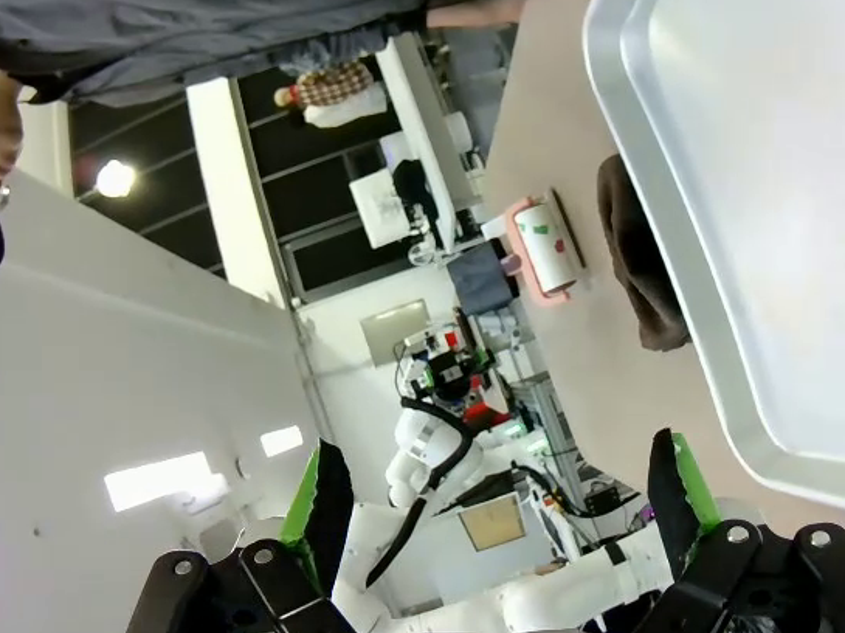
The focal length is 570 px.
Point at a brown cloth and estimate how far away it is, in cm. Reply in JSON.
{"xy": [639, 267], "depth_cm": 43.2}
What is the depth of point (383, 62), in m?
2.268
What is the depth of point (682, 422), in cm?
53.5
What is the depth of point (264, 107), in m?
6.081
